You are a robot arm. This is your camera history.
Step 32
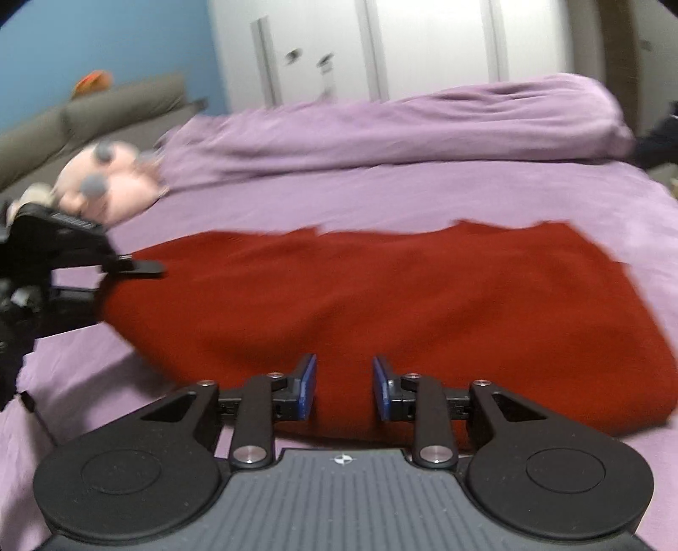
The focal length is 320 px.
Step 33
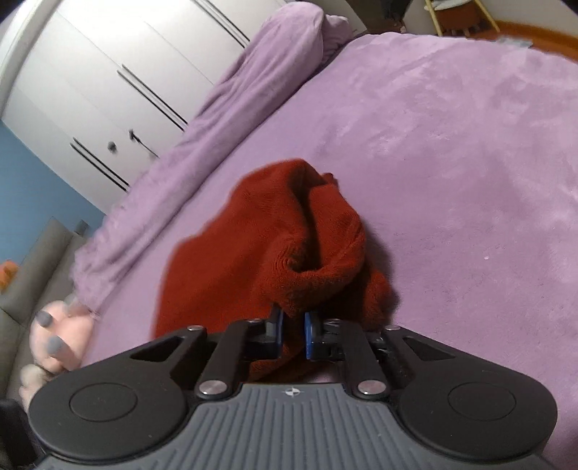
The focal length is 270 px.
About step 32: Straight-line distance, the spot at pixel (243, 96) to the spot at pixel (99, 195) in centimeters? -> The spot at pixel (243, 96) and the spot at pixel (99, 195) are 189.8cm apart.
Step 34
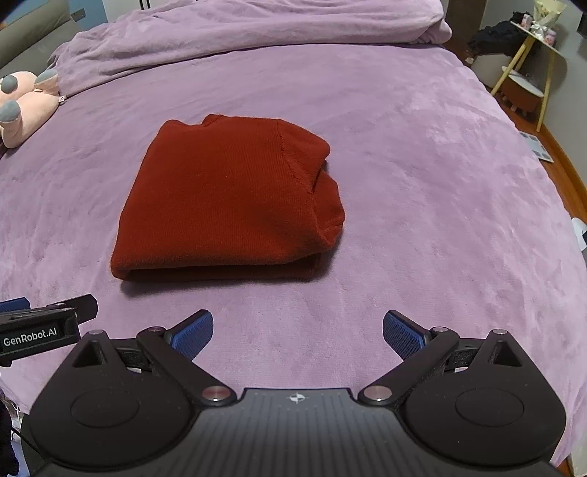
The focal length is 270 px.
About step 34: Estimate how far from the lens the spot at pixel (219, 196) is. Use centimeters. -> From where the picture was taken, the spot at pixel (219, 196) is about 25.8cm away.
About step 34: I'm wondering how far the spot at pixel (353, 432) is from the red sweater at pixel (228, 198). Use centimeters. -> Between the red sweater at pixel (228, 198) and the spot at pixel (353, 432), the distance is 24.2cm.
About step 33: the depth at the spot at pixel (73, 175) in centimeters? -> Measured from the camera, the spot at pixel (73, 175) is 183.4cm away.
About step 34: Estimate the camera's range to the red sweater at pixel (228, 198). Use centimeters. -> Looking through the camera, the red sweater at pixel (228, 198) is about 25.7cm away.
